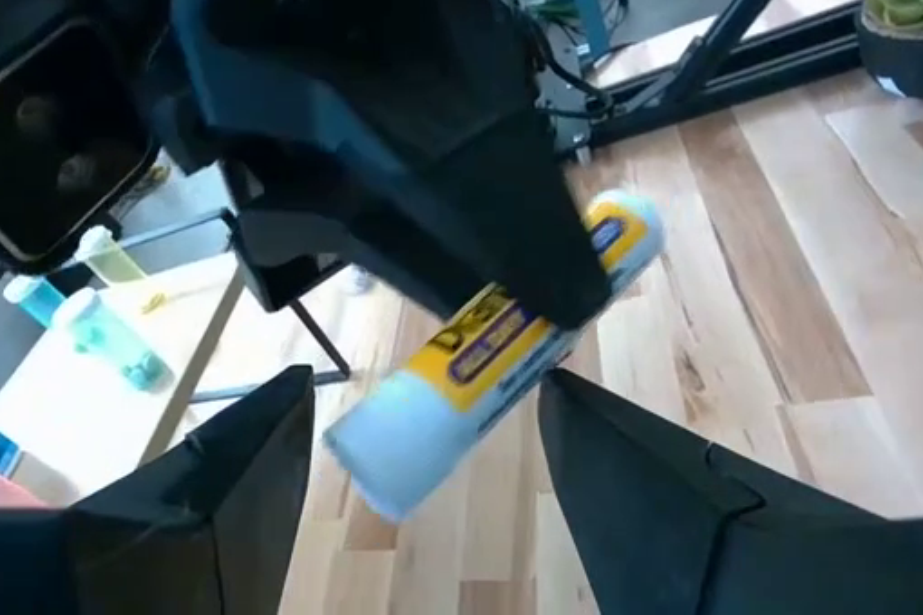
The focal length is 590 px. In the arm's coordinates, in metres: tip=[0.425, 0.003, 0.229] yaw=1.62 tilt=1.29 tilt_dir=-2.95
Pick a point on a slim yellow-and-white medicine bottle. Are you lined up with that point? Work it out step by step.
Slim yellow-and-white medicine bottle: pixel (489, 355)
Going straight down, the gripper lands at: (437, 396)
Offset right in the image ≈ 0.012 m
Offset up in the image ≈ 0.000 m
Image right, in the arm's axes = (cos(yaw), sin(yaw)) = (cos(1.62), sin(1.62)) = (-0.049, 0.999)
Image up, in the arm's axes = (-sin(yaw), cos(yaw)) = (-0.999, -0.049)
Move = offset right × image right + offset up × image up = 0.012 × (-0.049, 0.999) + 0.000 × (-0.999, -0.049) = (-0.001, 0.012) m
Target = tip + move = (0.425, 0.003) + (-0.001, 0.012) = (0.424, 0.015) m
Length of the move = √((-0.001)² + 0.012²) = 0.012 m
Lined up (within 0.02 m)? 0.012 < 0.02, so yes
